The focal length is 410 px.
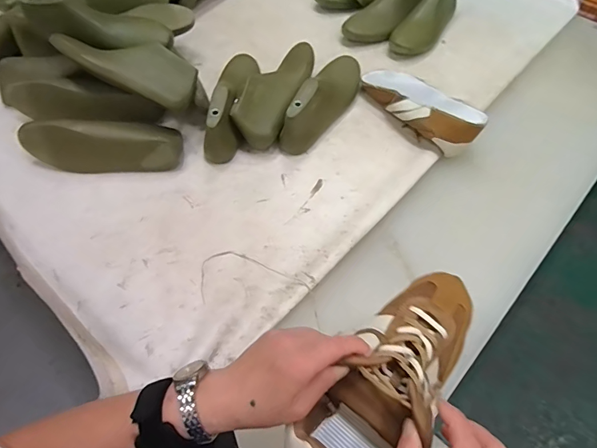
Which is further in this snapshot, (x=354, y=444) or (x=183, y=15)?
(x=183, y=15)

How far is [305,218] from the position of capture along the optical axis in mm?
700

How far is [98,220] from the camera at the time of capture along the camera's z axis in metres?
0.662

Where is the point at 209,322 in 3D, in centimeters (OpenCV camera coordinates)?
(-13.1, 14.2, 57.5)

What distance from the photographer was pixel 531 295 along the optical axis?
26.76 inches

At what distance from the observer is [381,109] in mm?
843

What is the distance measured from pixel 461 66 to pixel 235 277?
0.707 metres

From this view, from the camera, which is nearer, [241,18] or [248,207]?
[248,207]

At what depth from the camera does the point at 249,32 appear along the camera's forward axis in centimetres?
96.6

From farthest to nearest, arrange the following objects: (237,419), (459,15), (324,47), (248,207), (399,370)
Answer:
1. (459,15)
2. (324,47)
3. (248,207)
4. (399,370)
5. (237,419)

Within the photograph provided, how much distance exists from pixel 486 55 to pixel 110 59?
2.661 feet

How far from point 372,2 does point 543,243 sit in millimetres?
667

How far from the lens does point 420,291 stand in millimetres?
410

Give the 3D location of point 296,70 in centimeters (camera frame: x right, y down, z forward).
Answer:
(-0.8, -30.4, 81.0)

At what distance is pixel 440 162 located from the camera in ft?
2.512

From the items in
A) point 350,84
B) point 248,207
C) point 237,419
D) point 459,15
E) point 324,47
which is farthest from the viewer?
point 459,15

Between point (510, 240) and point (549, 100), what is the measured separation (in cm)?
35.2

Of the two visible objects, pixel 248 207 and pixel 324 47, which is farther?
pixel 324 47

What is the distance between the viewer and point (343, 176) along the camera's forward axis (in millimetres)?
754

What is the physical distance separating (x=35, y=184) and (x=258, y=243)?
403 millimetres

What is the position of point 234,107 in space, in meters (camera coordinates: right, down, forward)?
(-0.118, -0.211, 0.731)

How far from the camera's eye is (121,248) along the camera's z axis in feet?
2.096

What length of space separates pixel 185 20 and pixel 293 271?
613 millimetres
